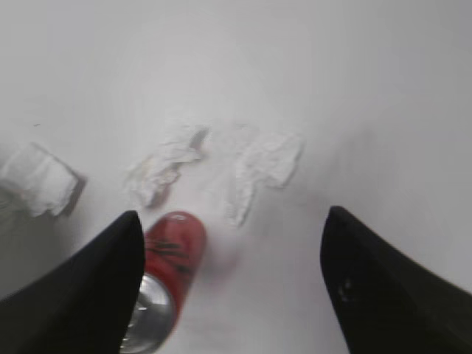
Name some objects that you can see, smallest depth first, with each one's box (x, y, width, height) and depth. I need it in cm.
1. red soda can: [120, 212, 86, 142]; 26.3 cm
2. crumpled white tissue: [226, 133, 78, 93]; 30.6 cm
3. crumpled white tissue: [125, 125, 81, 82]; 32.9 cm
4. crumpled white tissue: [0, 144, 78, 73]; 33.1 cm

